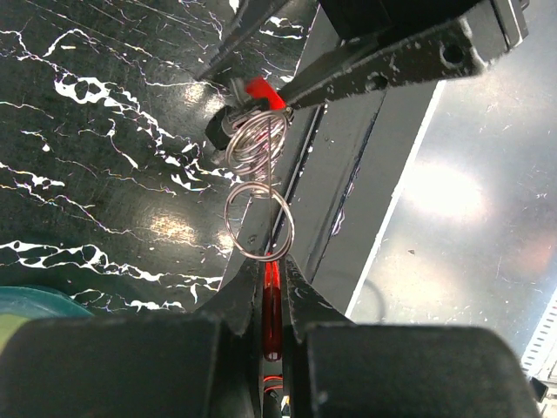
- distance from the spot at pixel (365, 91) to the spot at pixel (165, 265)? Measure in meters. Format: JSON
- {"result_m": 0.287}
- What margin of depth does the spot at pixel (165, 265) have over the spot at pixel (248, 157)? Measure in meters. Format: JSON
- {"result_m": 0.202}
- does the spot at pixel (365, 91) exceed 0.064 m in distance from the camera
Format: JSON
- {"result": true}
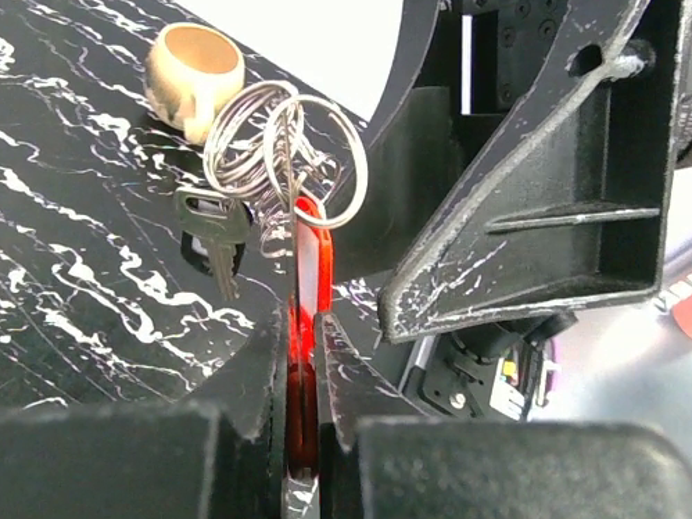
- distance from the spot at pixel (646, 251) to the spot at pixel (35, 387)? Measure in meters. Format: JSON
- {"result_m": 0.387}
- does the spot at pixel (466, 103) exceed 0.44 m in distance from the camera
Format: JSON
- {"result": false}
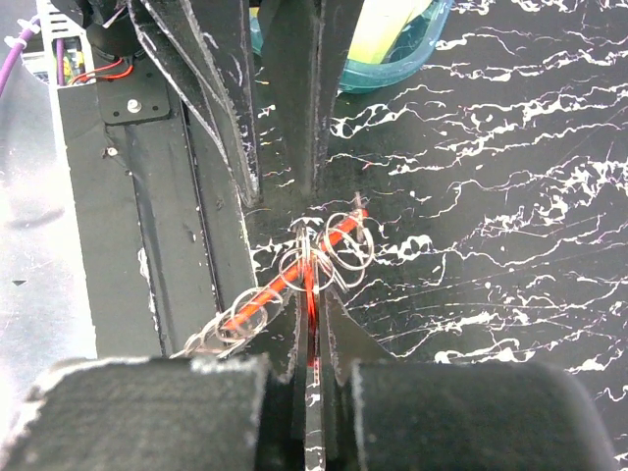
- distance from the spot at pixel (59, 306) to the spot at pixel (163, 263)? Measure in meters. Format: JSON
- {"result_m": 0.104}
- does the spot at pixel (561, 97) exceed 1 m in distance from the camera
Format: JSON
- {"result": false}
